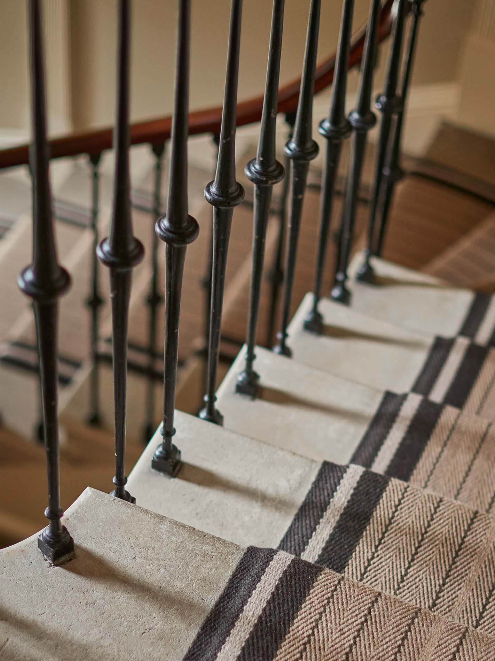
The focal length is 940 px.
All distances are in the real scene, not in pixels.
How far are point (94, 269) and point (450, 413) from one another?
1254 millimetres

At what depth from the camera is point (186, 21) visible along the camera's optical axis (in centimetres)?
103

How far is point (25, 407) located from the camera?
315cm

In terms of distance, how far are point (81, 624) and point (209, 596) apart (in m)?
0.16

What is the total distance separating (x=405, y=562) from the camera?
1260mm

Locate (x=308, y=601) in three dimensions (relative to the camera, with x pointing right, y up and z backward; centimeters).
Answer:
(7, -33, -111)

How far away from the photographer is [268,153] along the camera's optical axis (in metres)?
1.46

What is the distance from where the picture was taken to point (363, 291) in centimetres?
218

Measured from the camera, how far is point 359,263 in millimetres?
2212

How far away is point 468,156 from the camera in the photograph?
3899 millimetres

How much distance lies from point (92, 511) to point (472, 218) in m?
2.68

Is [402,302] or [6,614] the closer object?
[6,614]

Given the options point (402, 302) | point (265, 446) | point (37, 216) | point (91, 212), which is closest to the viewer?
point (37, 216)

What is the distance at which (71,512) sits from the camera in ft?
4.13

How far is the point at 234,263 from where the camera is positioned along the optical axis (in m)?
3.47

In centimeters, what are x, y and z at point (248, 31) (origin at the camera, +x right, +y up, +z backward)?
(0, 118, -380)

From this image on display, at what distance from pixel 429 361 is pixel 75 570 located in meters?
0.94

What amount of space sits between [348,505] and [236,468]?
0.20 meters

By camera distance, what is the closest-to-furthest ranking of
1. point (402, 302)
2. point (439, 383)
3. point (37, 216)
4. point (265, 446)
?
point (37, 216), point (265, 446), point (439, 383), point (402, 302)

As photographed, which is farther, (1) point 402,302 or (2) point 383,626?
(1) point 402,302

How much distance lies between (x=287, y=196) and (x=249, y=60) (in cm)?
187

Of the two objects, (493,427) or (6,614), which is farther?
(493,427)

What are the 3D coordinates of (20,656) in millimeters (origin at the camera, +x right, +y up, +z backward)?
(-268, -384, -1092)
